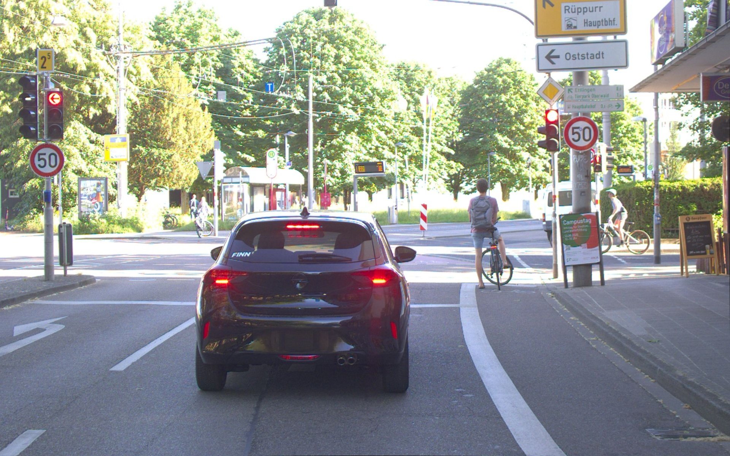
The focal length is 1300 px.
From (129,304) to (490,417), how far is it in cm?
995

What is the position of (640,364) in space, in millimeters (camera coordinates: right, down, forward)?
(2640, 1330, 12358)

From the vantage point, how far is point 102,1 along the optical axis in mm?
69659

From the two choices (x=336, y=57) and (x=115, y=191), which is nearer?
(x=115, y=191)

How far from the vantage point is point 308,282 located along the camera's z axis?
32.0 ft

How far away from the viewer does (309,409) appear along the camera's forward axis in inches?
384

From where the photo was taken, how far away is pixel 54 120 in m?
65.2

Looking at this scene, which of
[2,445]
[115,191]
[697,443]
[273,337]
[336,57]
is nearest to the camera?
[2,445]

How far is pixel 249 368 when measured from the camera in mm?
9781

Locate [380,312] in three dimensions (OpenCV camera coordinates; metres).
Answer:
(0.14, 0.67, 9.76)

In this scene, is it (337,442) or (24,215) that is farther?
(24,215)

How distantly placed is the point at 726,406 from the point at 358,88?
6884 cm

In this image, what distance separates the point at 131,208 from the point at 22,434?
2068 inches

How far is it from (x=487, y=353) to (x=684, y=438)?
4249mm

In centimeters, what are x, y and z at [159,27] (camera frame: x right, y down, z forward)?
(-1032, -986, 6604)

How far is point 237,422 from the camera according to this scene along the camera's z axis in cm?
913

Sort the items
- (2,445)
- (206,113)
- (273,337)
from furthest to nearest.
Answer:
(206,113) > (273,337) > (2,445)

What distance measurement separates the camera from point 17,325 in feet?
51.9

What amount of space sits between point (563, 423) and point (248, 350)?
237 cm

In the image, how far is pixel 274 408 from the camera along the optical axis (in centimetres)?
984

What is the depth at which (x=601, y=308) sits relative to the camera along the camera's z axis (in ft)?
56.4

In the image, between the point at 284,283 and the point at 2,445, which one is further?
the point at 284,283

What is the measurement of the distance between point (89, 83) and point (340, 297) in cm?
5490
